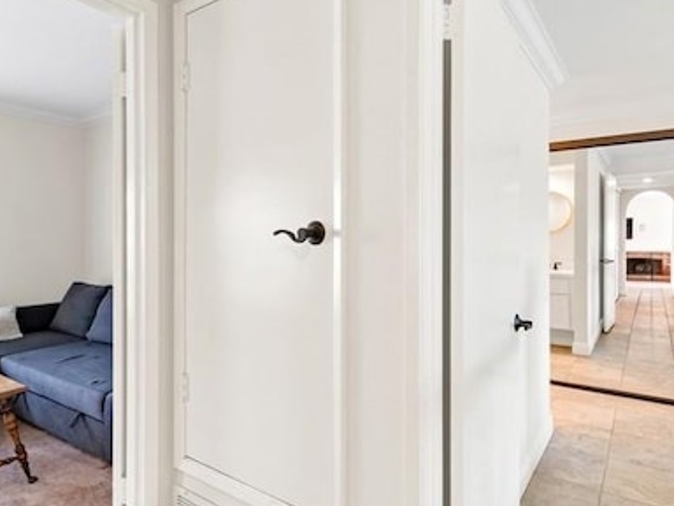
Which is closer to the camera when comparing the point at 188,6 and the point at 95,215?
the point at 188,6

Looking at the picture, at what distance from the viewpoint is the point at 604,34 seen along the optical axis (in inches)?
85.5

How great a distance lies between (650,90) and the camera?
2938mm

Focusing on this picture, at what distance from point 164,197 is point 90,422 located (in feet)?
5.53

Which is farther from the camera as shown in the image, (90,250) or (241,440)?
(90,250)

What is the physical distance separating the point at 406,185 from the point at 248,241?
0.56m

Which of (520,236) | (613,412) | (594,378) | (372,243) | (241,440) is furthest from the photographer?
(594,378)

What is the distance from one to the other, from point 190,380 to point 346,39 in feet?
3.99

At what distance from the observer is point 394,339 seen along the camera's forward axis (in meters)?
1.17

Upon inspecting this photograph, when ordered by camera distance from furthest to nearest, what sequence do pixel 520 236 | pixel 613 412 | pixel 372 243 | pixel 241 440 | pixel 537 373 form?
pixel 613 412, pixel 537 373, pixel 520 236, pixel 241 440, pixel 372 243

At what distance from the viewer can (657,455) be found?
260 centimetres

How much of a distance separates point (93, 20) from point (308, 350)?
7.15 feet

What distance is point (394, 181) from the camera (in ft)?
3.78

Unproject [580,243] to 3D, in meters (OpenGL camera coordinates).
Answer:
(2.34, 0.11, -4.48)

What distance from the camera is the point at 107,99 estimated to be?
3747mm

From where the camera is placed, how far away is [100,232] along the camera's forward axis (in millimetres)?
4332

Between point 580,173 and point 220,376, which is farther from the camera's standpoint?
point 580,173

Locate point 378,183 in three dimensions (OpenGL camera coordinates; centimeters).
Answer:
(10, 18, -118)

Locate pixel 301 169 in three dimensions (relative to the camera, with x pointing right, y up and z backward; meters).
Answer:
(-0.10, 0.24, -1.30)

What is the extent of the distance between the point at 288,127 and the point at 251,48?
0.99ft

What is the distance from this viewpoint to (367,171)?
1.19 m

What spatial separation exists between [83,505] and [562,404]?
3.04 meters

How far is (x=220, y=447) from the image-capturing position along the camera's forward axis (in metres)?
1.53
